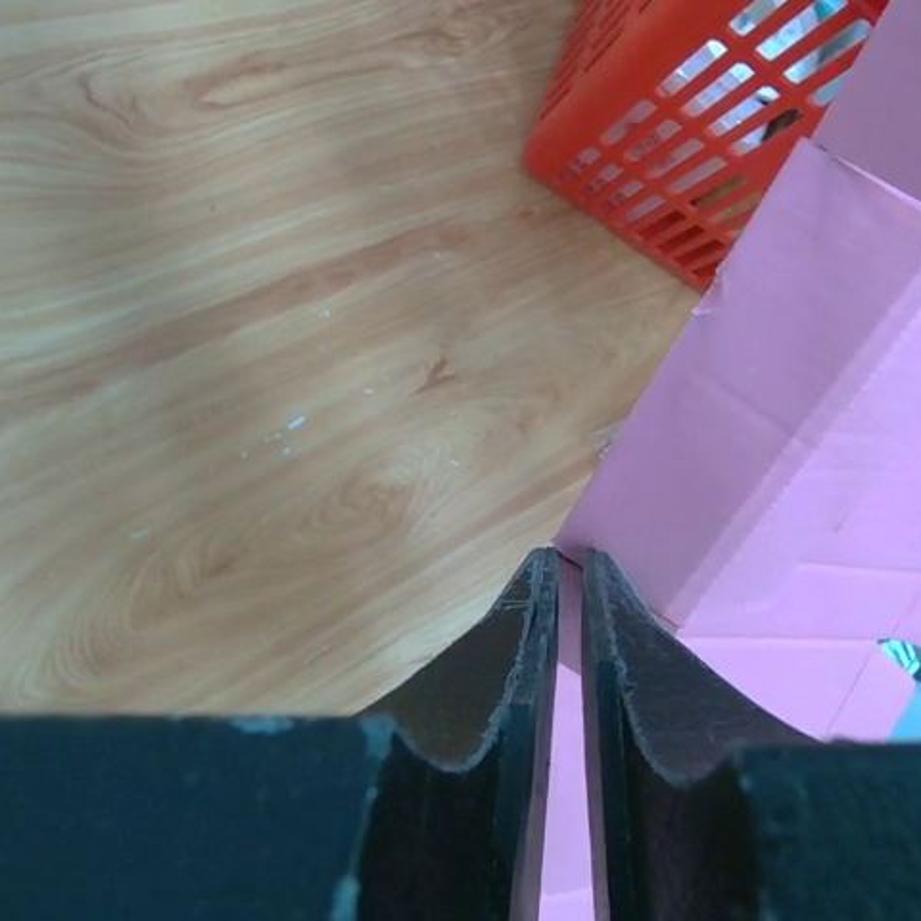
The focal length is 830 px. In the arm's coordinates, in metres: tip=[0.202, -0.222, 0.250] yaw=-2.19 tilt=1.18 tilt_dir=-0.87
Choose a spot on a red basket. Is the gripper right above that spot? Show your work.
Red basket: pixel (695, 81)
Spot straight below the gripper: (260, 610)
Error right in the picture ≈ 0.124 m
Error up in the picture ≈ 0.220 m
Picture right, in the arm's axes = (cos(yaw), sin(yaw)) = (cos(-2.19), sin(-2.19)) = (-0.580, -0.814)
Picture up, in the arm's axes = (-sin(yaw), cos(yaw)) = (0.814, -0.580)
Move = error right * picture right + error up * picture up = 0.124 * (-0.580, -0.814) + 0.220 * (0.814, -0.580) = (0.107, -0.229) m
New position = tip + move = (0.202, -0.222) + (0.107, -0.229) = (0.309, -0.451) m
Length of the move = sqrt(0.107^2 + (-0.229)^2) = 0.253 m
Lined up (within 0.02 m)? 0.253 >= 0.02, so no
